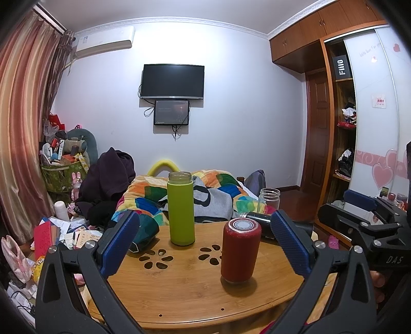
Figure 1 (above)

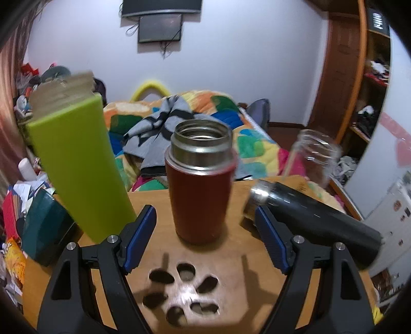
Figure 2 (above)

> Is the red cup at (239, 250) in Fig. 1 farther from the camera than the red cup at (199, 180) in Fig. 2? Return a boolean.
True
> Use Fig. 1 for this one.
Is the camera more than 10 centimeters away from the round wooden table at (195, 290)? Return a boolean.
True
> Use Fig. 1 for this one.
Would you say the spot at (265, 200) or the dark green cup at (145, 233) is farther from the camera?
The spot at (265, 200)
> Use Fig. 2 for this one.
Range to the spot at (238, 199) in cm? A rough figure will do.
Around 23 centimeters
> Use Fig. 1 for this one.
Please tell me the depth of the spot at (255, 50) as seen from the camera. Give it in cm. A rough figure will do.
Around 180 centimeters
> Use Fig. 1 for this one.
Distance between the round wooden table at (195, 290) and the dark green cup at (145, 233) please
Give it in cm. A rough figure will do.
Around 18 centimeters
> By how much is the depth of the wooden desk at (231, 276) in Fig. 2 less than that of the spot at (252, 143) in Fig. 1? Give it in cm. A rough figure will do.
195 centimeters
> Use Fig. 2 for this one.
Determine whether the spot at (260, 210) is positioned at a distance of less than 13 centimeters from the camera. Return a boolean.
True
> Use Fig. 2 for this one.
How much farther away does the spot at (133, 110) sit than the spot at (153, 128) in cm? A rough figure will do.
Around 22 centimeters
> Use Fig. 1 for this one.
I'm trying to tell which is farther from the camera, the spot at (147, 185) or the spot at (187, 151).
The spot at (187, 151)
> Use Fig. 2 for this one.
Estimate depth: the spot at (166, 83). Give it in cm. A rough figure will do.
Around 140 centimeters
